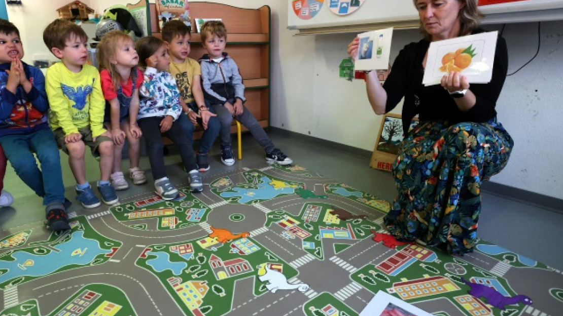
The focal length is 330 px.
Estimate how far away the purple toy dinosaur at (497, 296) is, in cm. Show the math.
Edge pixels: (461, 281), (531, 301)
True size: about 22.8 cm
Size in the image = sqrt((531 - 461)^2 + (301 - 281)^2) = 73 px
Depth = focal length * true size / size in the image = 330 * 22.8 / 73 = 103.1 cm
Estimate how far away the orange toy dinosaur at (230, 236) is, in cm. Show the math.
Edge pixels: (211, 229), (249, 234)
True size: about 16.3 cm
Size in the image = sqrt((249 - 211)^2 + (234 - 229)^2) = 38 px
Depth = focal length * true size / size in the image = 330 * 16.3 / 38 = 141.6 cm
